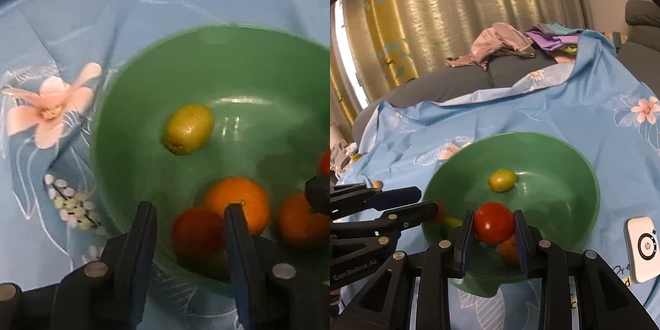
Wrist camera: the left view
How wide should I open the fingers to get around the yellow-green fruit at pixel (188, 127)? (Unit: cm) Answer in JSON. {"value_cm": 4.6}
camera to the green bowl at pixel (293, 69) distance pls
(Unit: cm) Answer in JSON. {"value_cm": 24.9}
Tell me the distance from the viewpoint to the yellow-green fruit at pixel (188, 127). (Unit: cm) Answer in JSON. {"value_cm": 23.7}
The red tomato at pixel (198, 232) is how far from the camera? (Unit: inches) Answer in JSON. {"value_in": 6.5}
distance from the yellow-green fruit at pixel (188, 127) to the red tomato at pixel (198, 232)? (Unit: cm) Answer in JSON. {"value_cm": 9.3}
